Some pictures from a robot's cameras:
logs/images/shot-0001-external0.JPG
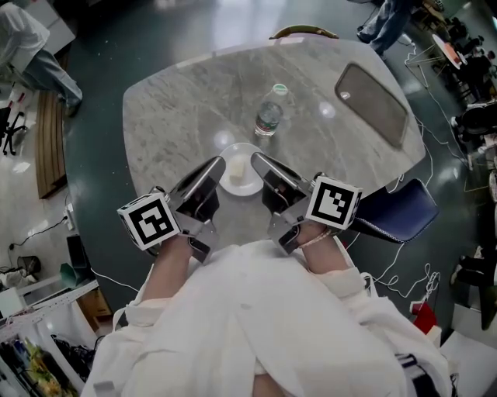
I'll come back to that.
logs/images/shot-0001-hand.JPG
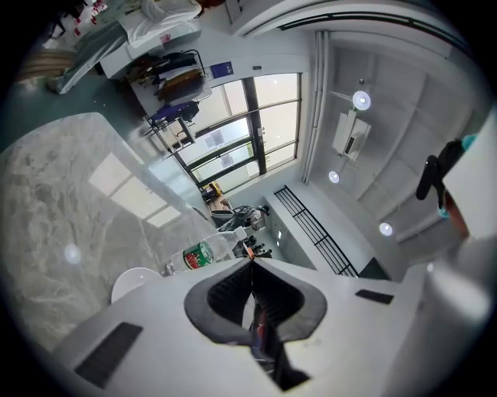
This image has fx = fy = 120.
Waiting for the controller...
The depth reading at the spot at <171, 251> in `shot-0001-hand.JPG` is 0.32 m.
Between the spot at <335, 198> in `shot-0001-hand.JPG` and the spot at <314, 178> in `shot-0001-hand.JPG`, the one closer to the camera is the spot at <335, 198> in `shot-0001-hand.JPG`.
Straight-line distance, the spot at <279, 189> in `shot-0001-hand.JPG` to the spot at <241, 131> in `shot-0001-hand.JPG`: 3.55 m.
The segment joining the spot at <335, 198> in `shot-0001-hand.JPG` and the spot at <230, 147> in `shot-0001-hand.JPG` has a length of 5.35 m.
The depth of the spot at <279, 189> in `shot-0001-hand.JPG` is 5.98 m.
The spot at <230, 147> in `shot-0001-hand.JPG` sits 3.61 m from the camera.
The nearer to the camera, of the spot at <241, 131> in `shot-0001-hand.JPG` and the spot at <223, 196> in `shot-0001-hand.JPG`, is the spot at <241, 131> in `shot-0001-hand.JPG`.
